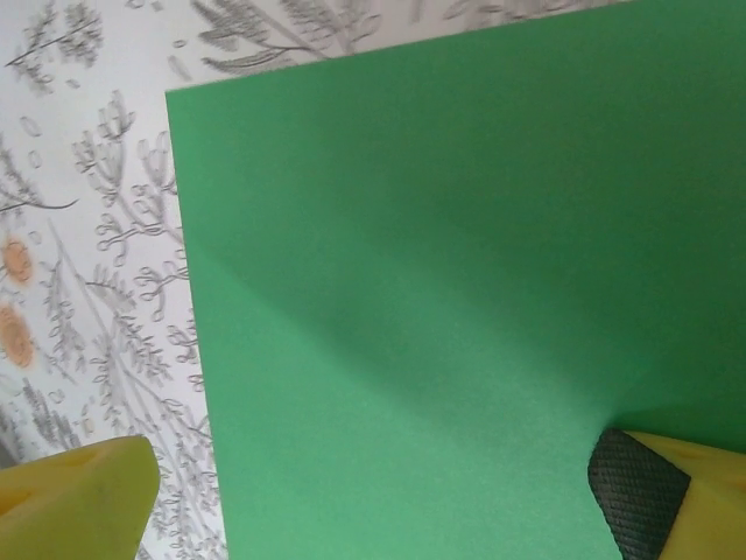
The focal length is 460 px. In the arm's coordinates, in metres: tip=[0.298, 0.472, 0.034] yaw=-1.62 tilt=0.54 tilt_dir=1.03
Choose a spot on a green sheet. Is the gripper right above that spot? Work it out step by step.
Green sheet: at (467, 244)
Where the gripper would land: (417, 413)
Gap right in the picture ≈ 0.012 m
Gap up in the picture ≈ 0.042 m
Picture right, in the arm's axes = (cos(yaw), sin(yaw)) = (cos(-1.62), sin(-1.62)) = (-0.049, -0.999)
Picture up, in the arm's axes = (-sin(yaw), cos(yaw)) = (0.999, -0.049)
Move = gap right × picture right + gap up × picture up = 0.012 × (-0.049, -0.999) + 0.042 × (0.999, -0.049) = (0.041, -0.014) m
Target = tip + move = (0.298, 0.472) + (0.041, -0.014) = (0.339, 0.458) m
Distance to move = √(0.041² + (-0.014)²) = 0.043 m
Lined up (within 0.02 m)? 0.043 ≥ 0.02, so no
